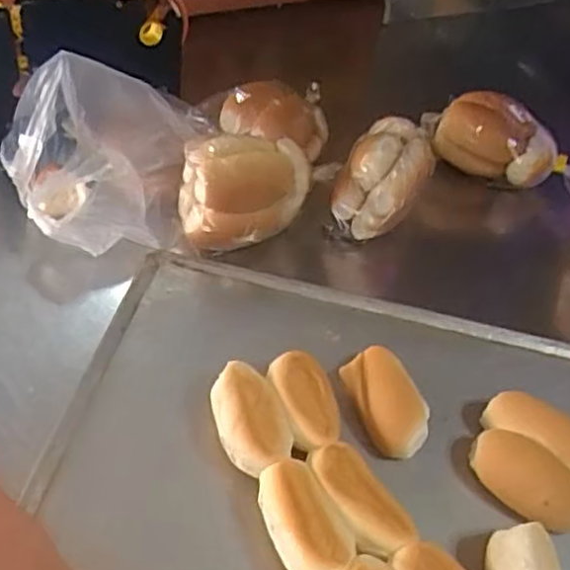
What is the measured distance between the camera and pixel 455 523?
49.5cm

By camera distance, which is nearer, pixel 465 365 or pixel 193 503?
pixel 193 503

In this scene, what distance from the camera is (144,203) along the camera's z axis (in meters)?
0.647

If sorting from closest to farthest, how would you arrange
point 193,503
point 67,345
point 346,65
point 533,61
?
point 193,503 → point 67,345 → point 346,65 → point 533,61

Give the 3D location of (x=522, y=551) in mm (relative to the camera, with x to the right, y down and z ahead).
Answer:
(145, 163, 432)

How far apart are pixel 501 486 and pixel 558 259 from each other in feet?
0.975

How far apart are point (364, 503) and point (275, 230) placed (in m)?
0.272

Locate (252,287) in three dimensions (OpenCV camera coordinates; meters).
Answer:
(-0.028, 0.003, 0.607)

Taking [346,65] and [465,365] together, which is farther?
[346,65]

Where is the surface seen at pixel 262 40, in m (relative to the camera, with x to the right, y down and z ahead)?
(-0.032, -0.338, 0.994)

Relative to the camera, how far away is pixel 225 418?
483 mm

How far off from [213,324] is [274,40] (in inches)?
22.49

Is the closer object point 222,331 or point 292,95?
point 222,331

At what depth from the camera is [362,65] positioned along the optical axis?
1.122m

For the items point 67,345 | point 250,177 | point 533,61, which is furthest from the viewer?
point 533,61

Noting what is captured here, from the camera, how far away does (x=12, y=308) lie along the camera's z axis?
0.575 meters

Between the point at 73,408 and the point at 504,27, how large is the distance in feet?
3.245

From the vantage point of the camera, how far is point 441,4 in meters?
1.125

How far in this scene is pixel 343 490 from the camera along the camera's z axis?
1.483 feet

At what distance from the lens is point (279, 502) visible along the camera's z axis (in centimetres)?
44.7

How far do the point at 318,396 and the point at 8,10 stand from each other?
0.423 metres

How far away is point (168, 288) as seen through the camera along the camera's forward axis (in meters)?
0.592

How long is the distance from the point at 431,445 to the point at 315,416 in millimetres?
103
